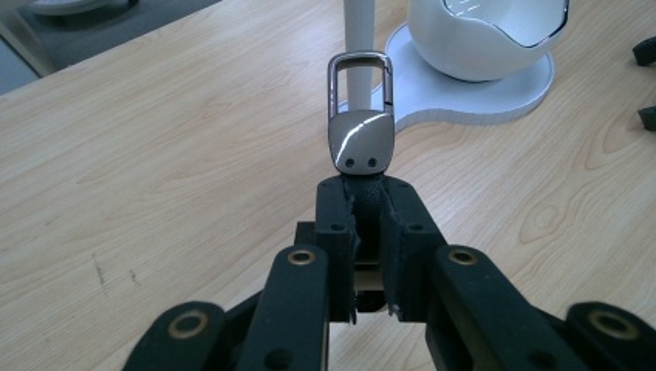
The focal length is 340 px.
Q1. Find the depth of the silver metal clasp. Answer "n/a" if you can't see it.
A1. ~0.109m.

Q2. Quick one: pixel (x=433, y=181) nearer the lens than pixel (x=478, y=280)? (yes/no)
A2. No.

